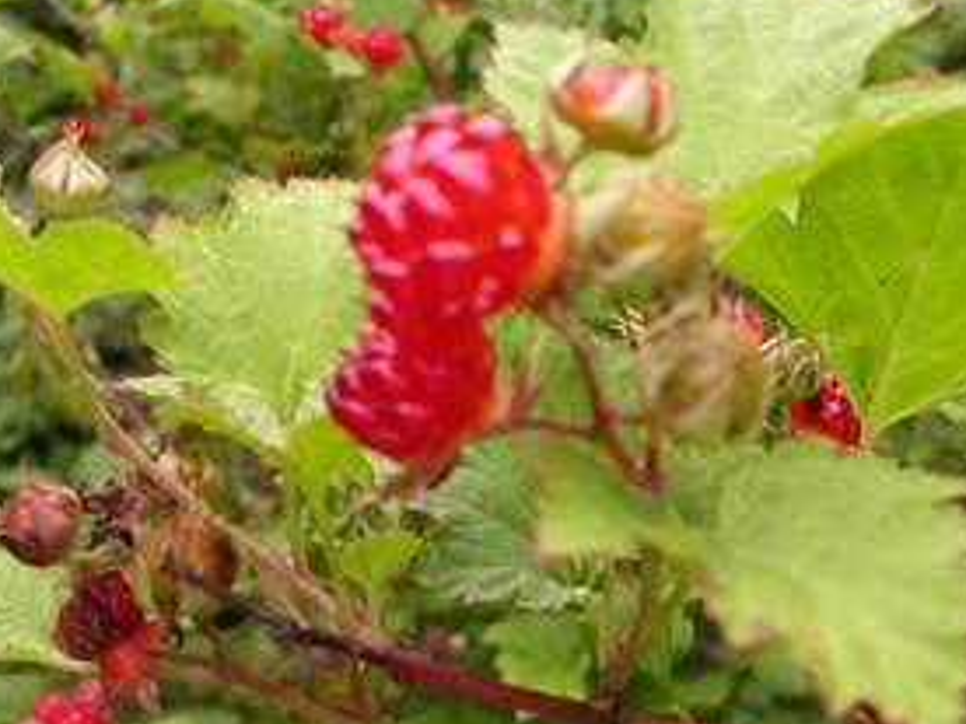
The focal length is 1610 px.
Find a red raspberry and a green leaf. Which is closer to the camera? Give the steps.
Red raspberry: pixel (456, 222), depth ≈ 10.1 cm
Green leaf: pixel (943, 260), depth ≈ 14.3 cm
Compare the depths: 10.1 < 14.3
Closer to the camera: red raspberry
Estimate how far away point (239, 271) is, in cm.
14.0
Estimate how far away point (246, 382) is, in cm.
13.7
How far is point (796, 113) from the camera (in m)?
0.128
